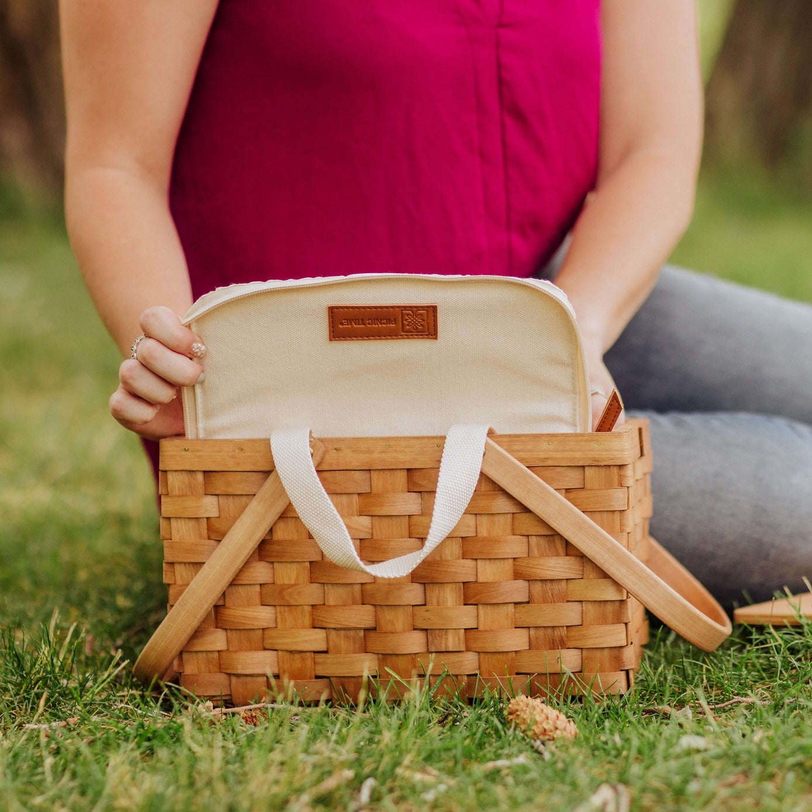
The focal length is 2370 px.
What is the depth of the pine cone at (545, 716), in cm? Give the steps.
Edges: (511, 699), (571, 739)
Actual size ~ 4.3 cm
Apparent size = sqrt((571 - 511)**2 + (739 - 699)**2) = 72 px
Distance from the camera = focal length * actual size / apparent size = 2370 * 4.3 / 72 = 141.5 cm
